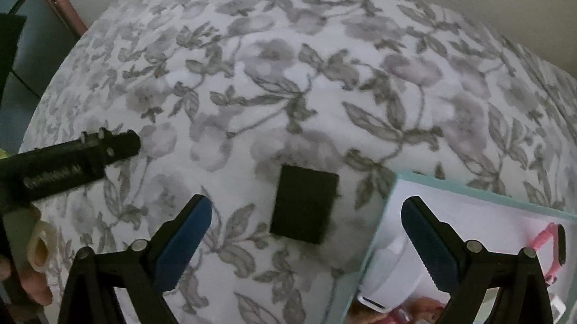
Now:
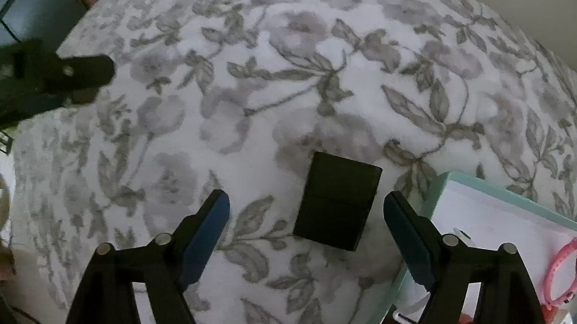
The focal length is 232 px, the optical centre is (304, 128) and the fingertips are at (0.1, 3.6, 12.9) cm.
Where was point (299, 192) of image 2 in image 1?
[273, 199]
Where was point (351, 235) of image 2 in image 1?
[318, 231]
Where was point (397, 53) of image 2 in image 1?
[355, 71]
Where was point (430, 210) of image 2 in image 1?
[386, 207]
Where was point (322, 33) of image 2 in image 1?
[289, 59]
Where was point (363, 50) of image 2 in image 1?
[325, 73]
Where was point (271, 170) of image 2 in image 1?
[251, 182]
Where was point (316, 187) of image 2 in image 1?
[285, 194]
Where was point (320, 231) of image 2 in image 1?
[292, 230]
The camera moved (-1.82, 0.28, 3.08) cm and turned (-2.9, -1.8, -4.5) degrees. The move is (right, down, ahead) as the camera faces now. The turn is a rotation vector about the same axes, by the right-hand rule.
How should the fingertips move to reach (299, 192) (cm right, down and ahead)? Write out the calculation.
In image 1: (273, 199)
Lens distortion: small
Without the rotation = (273, 199) rotated by (2.9, 1.8, 4.5) degrees = (276, 184)
Disparity in x = 276 - 299 = -23 px
Pixels from centre = 276 - 304 = -28 px
Depth = (focal length * move right - pixels from centre * move ahead) / disparity = (232 * (-1.82) - (-28) * 3.08) / (-23) = (-422.24 - (-86.24)) / (-23) = -336 / (-23) = 14.6 cm
Right of the camera = (x - centre x) * depth / focal length = (299 - 304) * 14.6 / 232 = -0.3 cm
Down from the camera = (y - centre y) * depth / focal length = (192 - 128) * 14.6 / 232 = 4.0 cm
From the fingertips = (right, down, depth) - fingertips = (-0.3, 4.0, 14.6) - (0.1, 3.6, 12.9) = (-0.4, 0.4, 1.7) cm
Between the fingers? maybe
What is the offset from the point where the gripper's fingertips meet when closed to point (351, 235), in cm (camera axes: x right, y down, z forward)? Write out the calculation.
In image 1: (318, 231)
Lens distortion: too large to triangulate
Estimated depth ~ 11.4 cm
Right of the camera ~ 2.5 cm
Down from the camera ~ 5.8 cm
From the fingertips = (right, down, depth) - fingertips = (2.5, 5.8, 11.4) - (0.1, 3.6, 12.9) = (2.4, 2.2, -1.5) cm
Between the fingers? maybe
